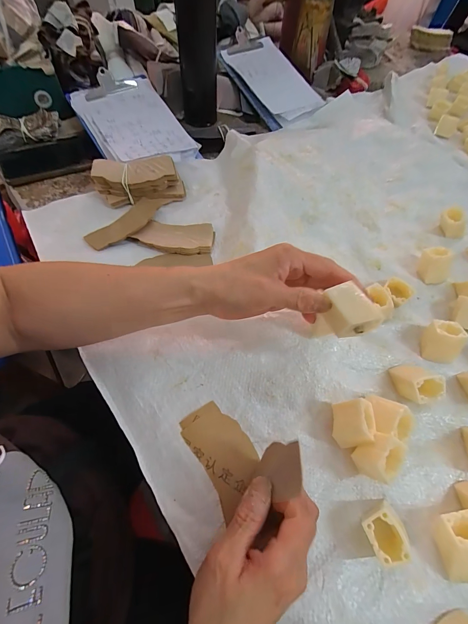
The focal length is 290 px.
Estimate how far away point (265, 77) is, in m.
0.61
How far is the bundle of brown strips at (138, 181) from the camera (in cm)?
43.7
